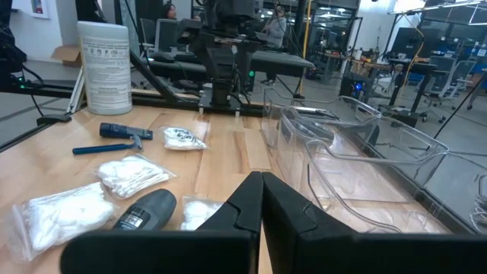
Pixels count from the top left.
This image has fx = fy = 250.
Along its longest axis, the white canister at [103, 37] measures 0.211 meters.
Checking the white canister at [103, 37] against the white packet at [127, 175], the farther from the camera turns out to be the white canister.
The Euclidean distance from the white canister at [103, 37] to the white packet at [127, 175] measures 0.365 meters.
